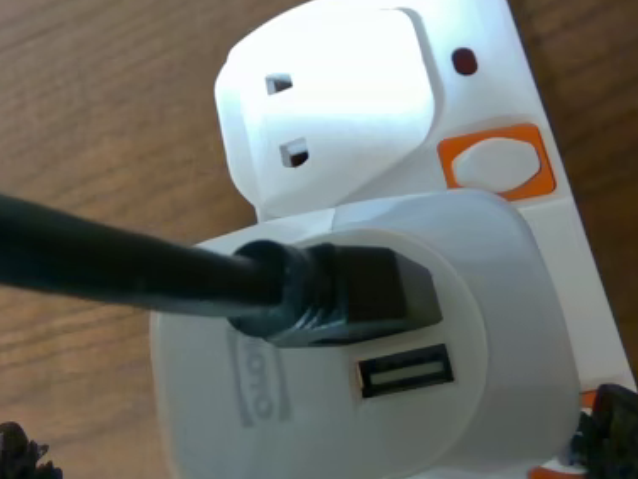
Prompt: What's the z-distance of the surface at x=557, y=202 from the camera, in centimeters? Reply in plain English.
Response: From the lens, the surface at x=557, y=202 is about 11.1 cm away.

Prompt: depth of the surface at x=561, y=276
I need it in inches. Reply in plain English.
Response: From the viewpoint of this photo, the surface at x=561, y=276 is 4.2 in away.

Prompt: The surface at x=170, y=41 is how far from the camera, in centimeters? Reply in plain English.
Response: The estimated depth of the surface at x=170, y=41 from the camera is 17.0 cm.

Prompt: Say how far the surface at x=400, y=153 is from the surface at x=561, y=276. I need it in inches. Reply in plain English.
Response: The direct distance between the surface at x=400, y=153 and the surface at x=561, y=276 works out to 1.5 in.

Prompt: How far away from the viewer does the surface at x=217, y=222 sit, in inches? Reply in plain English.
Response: The distance from the camera to the surface at x=217, y=222 is 6.1 in.

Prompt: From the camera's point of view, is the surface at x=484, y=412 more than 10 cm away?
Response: no

